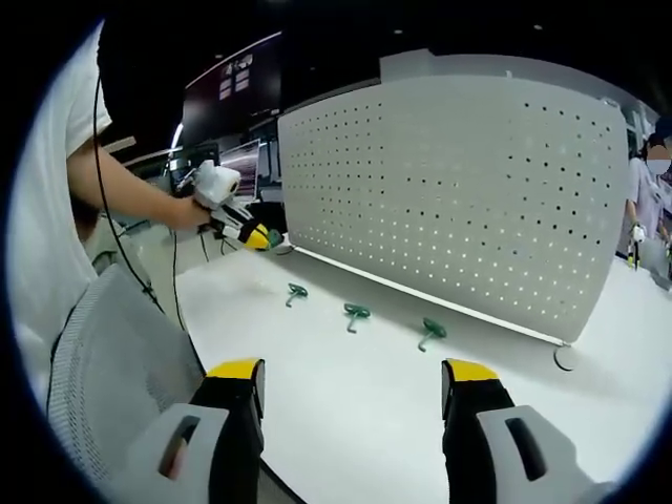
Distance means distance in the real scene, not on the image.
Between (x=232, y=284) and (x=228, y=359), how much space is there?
0.756 feet

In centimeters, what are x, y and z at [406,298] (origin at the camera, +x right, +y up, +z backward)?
(10.5, -7.3, -38.7)

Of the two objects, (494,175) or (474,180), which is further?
(474,180)

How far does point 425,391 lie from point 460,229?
0.227m

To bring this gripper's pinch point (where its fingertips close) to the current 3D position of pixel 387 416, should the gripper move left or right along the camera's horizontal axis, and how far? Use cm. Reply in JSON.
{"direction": "right", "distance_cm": 3.0}

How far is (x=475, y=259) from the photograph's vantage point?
0.973 feet

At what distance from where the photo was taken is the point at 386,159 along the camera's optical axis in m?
0.338

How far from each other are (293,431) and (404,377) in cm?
14.5

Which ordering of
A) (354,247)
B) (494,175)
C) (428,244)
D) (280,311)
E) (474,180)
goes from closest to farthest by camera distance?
(494,175) < (474,180) < (428,244) < (280,311) < (354,247)

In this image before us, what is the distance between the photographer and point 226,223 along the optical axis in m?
0.345

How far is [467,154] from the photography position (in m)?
0.249

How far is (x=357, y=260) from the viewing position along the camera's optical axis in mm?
468

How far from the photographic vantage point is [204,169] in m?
0.295

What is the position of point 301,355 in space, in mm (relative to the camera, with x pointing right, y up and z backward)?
(-64, -132, -278)

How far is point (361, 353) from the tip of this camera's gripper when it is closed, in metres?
0.168

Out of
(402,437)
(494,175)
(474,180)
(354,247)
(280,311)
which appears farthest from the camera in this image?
(354,247)

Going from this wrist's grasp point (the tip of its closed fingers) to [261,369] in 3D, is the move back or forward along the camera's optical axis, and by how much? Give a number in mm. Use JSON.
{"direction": "back", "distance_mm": 28}

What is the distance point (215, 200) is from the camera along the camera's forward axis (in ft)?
1.054

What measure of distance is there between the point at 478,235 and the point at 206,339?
451 mm

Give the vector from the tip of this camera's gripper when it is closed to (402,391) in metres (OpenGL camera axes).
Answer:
(0.051, -0.099, -0.092)

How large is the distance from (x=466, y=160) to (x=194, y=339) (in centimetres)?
49.9

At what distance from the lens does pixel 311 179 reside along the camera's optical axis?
18.72 inches

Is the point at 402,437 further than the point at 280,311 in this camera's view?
No

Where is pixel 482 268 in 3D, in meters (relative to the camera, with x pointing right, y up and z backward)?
(0.201, -0.015, -0.292)

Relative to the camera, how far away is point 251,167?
29.61 inches

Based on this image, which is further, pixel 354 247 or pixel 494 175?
pixel 354 247

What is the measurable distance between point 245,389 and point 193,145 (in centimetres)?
108.7
